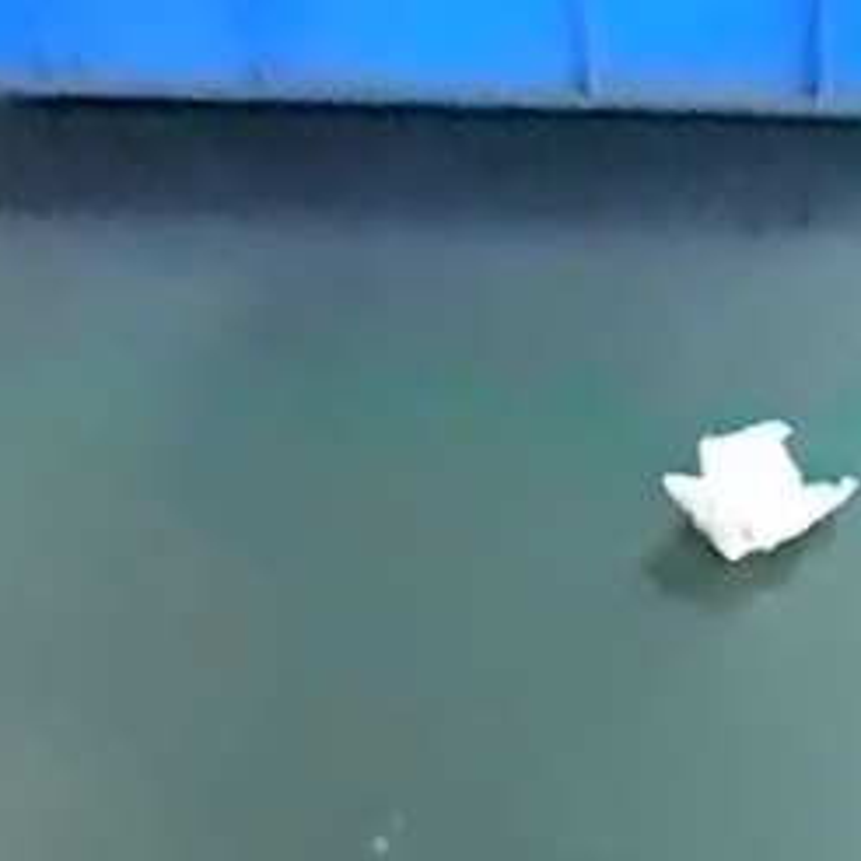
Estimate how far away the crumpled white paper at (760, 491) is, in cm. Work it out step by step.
Opposite edges: (687, 521), (790, 427)
True size ≈ 5.2 cm
Apparent size = √((790 - 687)² + (521 - 427)²) = 139 px
Focal length ≈ 2060 px
Distance from the camera = focal length × true size / apparent size = 2060 × 5.2 / 139 = 77.1 cm
